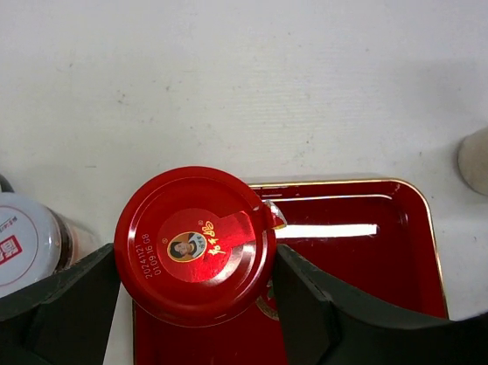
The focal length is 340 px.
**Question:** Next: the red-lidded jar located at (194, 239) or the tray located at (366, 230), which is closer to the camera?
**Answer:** The red-lidded jar.

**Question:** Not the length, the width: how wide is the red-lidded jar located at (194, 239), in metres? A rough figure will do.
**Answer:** 0.06 metres.

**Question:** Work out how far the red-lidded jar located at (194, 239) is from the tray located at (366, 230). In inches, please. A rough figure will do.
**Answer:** 8 inches.

